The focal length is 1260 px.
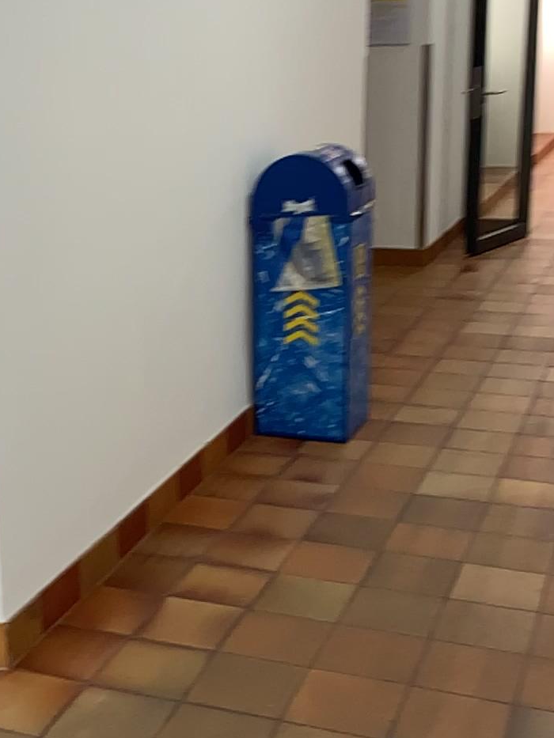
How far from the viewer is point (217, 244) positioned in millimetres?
4344

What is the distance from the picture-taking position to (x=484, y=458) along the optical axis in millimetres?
4604

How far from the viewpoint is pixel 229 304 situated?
451 centimetres

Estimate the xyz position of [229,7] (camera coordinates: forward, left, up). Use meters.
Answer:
(4.27, 0.16, 1.23)

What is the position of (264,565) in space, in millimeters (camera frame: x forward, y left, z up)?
(3731, 37, -577)

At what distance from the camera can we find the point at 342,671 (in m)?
3.15

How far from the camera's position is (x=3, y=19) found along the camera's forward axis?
2880 millimetres

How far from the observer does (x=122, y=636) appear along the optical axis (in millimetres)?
3291

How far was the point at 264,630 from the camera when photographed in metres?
3.35

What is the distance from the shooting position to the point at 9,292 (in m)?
3.01

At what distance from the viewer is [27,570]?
3243 mm

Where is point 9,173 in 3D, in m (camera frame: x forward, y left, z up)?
(2.96, 0.64, 0.47)
